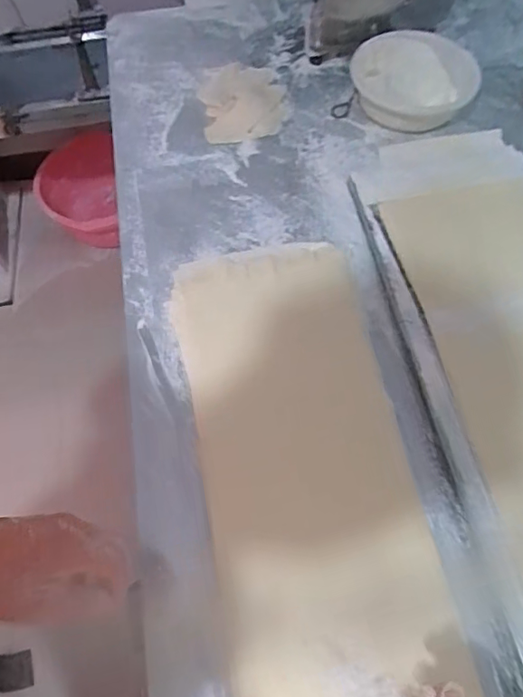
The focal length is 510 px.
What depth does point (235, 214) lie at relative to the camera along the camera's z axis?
74.6 centimetres

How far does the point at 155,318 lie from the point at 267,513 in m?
0.28

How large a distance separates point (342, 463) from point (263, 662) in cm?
22.4

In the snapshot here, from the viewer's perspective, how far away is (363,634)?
1.574 ft

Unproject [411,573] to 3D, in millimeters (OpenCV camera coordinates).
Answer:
(149, 224, 504)

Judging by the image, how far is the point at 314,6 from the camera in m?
0.81

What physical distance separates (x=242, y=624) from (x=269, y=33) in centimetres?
98.5

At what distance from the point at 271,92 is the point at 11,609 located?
83.1 centimetres

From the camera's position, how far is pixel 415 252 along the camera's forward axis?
2.124ft

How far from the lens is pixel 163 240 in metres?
0.72

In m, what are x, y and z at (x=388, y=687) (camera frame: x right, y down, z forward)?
(0.116, 0.308, 0.460)

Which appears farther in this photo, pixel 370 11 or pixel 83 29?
pixel 83 29

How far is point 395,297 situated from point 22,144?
5.008 ft

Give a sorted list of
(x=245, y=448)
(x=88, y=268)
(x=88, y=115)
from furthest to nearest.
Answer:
(x=88, y=268), (x=88, y=115), (x=245, y=448)

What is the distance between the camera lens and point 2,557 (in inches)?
14.23

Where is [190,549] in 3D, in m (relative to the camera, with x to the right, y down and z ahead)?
(-0.089, 0.253, 0.637)

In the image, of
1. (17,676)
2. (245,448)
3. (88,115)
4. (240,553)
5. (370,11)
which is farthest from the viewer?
(88,115)

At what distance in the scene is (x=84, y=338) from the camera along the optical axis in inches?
65.46

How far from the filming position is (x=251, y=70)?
89.6cm

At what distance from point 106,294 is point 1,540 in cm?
148.2

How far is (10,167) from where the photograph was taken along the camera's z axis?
182.5 cm

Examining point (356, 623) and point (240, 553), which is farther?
point (240, 553)

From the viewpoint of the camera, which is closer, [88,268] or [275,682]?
[275,682]
